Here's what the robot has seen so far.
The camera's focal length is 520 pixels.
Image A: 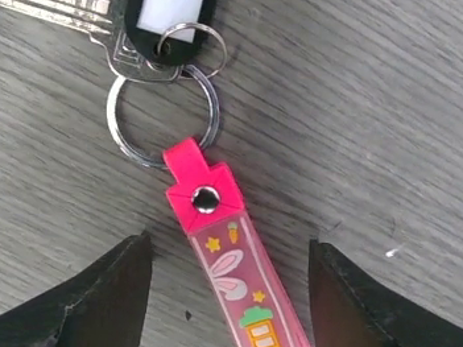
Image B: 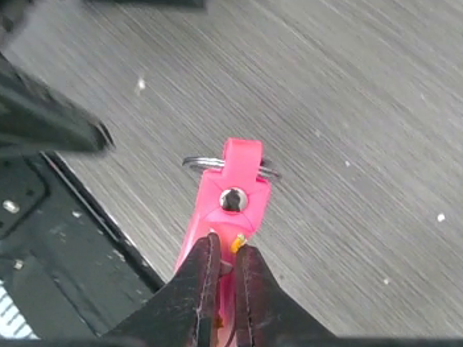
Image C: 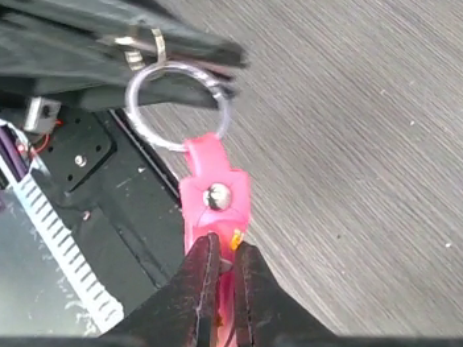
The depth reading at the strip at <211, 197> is 143 mm.
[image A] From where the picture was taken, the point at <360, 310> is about 92 mm away.
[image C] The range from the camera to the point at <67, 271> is 477 mm.
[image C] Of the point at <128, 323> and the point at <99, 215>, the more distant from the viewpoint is the point at <99, 215>.
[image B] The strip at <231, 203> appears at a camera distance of 140 mm.
